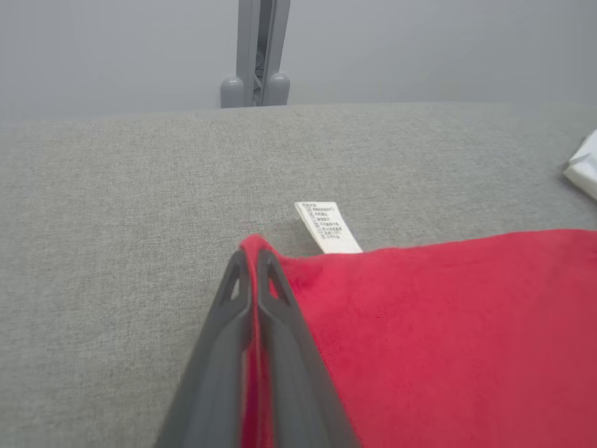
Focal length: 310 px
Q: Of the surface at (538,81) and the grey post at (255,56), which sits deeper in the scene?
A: Probably the surface at (538,81).
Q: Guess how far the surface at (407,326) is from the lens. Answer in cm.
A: 13.6 cm, roughly.
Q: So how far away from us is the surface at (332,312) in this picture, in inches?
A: It's roughly 5.3 in from the lens.
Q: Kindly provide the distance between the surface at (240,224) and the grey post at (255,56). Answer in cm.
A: It's about 41.0 cm.
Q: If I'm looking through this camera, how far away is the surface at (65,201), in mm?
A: It's about 154 mm away.
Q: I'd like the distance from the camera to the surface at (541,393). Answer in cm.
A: Its depth is about 13.0 cm.
